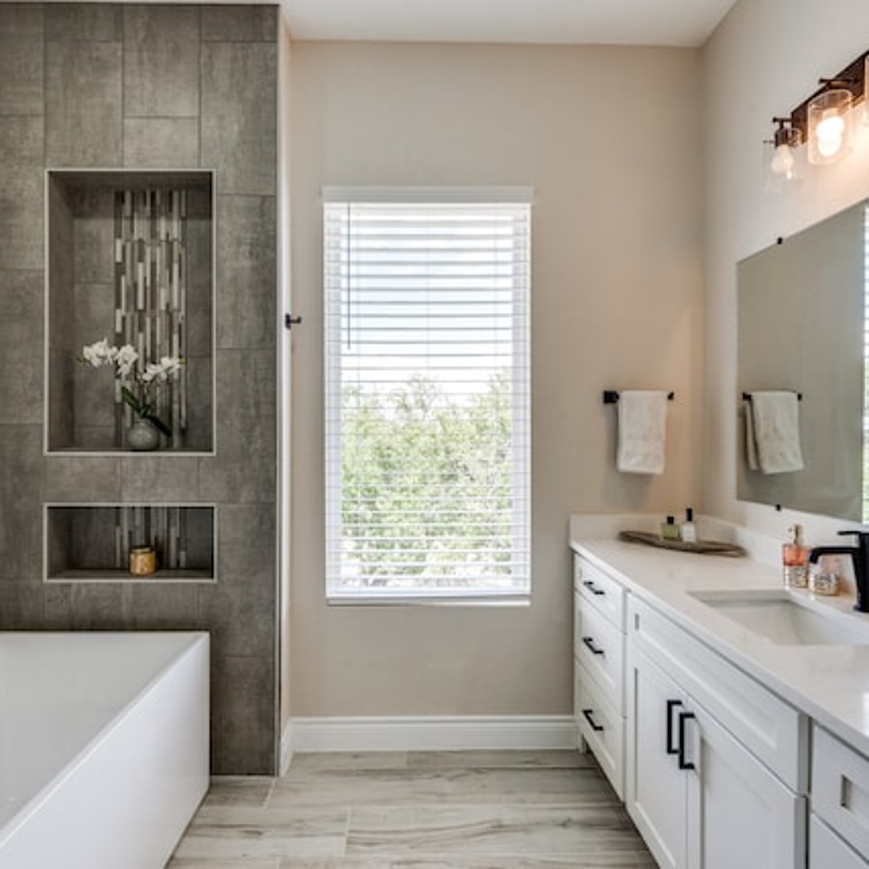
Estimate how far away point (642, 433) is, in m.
2.676
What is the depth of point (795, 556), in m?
1.928
